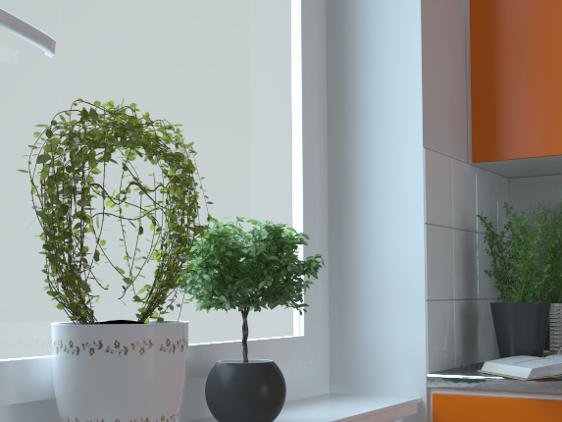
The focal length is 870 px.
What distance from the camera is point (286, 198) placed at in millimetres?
2066

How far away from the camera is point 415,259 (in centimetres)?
213

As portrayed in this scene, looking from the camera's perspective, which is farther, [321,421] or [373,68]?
[373,68]

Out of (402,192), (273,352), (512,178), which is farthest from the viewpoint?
(512,178)

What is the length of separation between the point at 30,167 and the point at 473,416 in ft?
3.90

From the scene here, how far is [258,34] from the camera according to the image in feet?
6.57

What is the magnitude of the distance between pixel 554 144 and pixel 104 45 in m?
1.26

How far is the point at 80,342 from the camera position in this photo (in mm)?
1269

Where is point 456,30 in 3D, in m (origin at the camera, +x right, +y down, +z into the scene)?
(0.47, -0.48, 2.39)

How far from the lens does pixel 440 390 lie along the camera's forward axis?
2.08m

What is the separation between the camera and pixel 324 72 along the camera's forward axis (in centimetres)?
229

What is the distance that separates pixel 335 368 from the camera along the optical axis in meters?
2.21

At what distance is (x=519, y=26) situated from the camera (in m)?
2.36

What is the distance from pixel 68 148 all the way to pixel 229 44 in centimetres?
70

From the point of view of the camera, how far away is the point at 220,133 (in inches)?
72.8

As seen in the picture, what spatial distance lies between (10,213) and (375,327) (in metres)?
1.09

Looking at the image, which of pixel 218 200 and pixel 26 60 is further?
pixel 218 200

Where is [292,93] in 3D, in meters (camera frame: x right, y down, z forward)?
(0.03, -0.28, 2.12)

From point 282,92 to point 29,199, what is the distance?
84cm

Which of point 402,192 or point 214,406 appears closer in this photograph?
point 214,406

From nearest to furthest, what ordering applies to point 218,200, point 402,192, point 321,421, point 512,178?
point 321,421 → point 218,200 → point 402,192 → point 512,178

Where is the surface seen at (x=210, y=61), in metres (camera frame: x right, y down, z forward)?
(-0.15, -0.31, 1.83)

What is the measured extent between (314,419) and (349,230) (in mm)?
628
